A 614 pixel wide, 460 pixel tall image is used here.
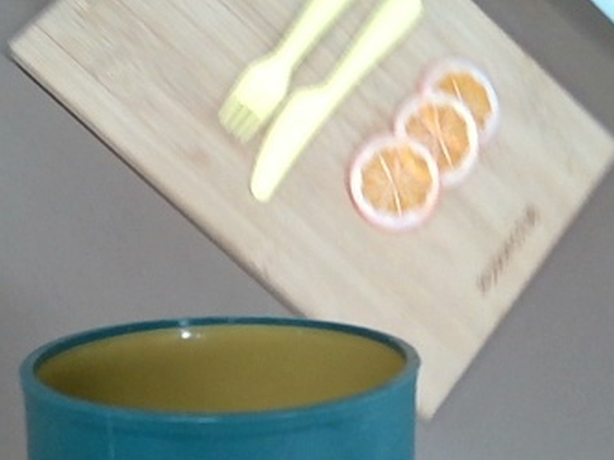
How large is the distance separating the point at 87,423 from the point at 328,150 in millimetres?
343

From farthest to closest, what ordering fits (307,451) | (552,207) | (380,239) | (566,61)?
(566,61), (552,207), (380,239), (307,451)

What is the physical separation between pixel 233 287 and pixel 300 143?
9.5cm

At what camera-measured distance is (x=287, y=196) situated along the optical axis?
16.87 inches

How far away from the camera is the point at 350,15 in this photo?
0.46 meters

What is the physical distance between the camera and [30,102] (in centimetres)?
40.8

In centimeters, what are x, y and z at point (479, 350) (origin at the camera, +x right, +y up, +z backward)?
(11.1, -7.8, -46.8)

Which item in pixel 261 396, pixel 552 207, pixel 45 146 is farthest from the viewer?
pixel 552 207

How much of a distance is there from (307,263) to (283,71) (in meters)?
0.12

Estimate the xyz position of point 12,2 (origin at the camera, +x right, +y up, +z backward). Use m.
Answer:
(-0.173, 0.133, -0.414)

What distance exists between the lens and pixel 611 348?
0.50 m

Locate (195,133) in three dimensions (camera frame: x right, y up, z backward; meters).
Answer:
(-0.066, 0.056, -0.418)

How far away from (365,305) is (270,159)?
0.10 m

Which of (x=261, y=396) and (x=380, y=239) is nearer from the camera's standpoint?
(x=261, y=396)

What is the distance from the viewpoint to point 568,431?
0.48 meters

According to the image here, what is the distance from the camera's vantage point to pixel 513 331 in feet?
1.57

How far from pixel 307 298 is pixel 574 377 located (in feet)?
0.65

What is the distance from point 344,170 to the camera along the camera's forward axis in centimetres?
44.2

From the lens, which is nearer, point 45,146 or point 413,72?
point 45,146

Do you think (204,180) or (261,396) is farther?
(204,180)

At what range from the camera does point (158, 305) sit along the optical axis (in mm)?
410

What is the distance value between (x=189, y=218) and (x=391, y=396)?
31.1cm

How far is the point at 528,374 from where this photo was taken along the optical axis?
0.47 metres
